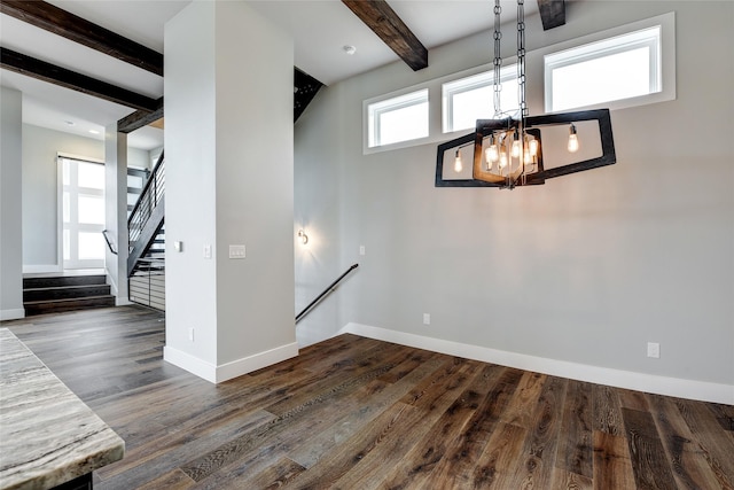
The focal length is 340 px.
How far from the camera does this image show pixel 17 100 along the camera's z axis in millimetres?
5109

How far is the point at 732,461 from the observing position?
1987 mm

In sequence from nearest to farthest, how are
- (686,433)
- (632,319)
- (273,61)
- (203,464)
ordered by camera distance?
(203,464)
(686,433)
(632,319)
(273,61)

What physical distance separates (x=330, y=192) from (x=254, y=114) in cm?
180

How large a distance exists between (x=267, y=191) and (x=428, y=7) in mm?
2351

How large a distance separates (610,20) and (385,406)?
3.80 metres

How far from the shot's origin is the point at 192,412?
249cm

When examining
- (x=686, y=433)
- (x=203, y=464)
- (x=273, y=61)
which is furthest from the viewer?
(x=273, y=61)

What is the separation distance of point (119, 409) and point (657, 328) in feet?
13.9

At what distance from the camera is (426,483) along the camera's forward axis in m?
1.79

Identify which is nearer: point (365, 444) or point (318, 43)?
point (365, 444)

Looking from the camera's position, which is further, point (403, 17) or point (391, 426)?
point (403, 17)

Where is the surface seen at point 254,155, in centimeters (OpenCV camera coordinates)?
(-109, -86, 331)

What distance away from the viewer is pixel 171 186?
11.5 feet

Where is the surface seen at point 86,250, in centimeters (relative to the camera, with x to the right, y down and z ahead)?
(-609, 12, 746)

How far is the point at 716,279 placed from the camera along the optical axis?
2656mm

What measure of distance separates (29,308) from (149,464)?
530cm

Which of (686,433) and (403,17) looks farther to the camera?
(403,17)

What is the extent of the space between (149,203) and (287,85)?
14.7ft

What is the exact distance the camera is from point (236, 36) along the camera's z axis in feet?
10.4

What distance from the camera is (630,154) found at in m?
2.93

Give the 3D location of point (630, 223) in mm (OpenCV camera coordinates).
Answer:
(2251, -186, 2936)

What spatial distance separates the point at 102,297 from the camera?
20.1ft
